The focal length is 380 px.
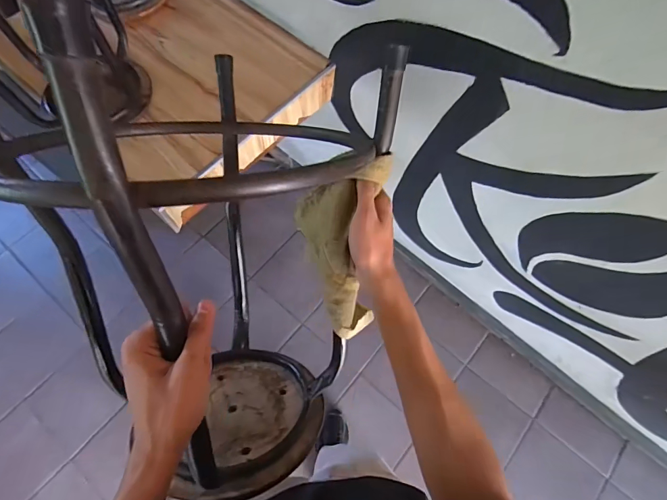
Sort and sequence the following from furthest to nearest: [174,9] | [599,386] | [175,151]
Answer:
[599,386] > [174,9] > [175,151]

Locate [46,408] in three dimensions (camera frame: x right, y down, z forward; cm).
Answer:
(-113.8, 62.9, 149.4)

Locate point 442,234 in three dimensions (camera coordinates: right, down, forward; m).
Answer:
(0.365, -0.051, 1.264)

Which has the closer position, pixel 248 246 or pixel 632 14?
pixel 632 14

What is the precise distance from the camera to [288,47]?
1.00 m

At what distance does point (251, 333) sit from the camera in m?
1.55

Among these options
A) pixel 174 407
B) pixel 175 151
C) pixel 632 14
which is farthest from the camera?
pixel 175 151

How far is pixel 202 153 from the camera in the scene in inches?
34.89

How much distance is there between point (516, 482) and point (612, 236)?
1.03m

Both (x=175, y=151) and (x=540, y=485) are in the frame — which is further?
(x=540, y=485)

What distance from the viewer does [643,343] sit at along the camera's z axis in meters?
0.95

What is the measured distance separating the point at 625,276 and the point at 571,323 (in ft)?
1.00

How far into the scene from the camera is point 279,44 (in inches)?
39.69

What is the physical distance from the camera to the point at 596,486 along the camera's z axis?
1.32 meters

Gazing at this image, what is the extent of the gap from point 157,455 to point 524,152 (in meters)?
0.82

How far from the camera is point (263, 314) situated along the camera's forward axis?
5.079 ft

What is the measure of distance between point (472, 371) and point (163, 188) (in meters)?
1.46

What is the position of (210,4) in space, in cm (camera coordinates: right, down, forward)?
(-34.5, -68.9, 105.5)

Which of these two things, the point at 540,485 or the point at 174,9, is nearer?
the point at 174,9

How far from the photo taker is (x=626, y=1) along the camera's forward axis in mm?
531

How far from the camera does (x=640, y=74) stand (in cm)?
55.9

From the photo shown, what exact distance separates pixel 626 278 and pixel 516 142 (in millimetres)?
410

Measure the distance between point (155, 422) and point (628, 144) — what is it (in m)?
0.78
